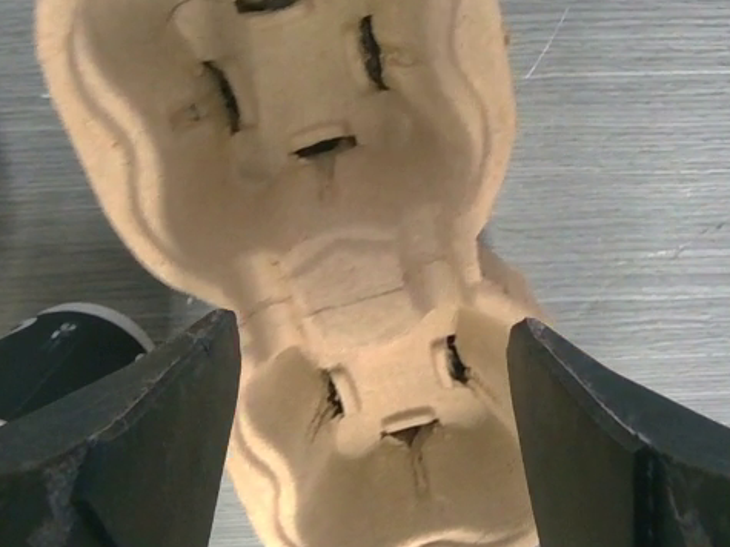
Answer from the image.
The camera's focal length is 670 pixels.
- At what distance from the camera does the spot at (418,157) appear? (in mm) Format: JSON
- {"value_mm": 198}
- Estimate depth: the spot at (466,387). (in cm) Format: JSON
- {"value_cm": 24.3}
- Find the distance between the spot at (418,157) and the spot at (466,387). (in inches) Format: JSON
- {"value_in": 3.6}
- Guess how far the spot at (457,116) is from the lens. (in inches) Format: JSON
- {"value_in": 6.5}
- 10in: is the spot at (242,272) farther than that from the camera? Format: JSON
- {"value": false}
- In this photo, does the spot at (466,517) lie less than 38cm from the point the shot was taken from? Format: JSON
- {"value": true}
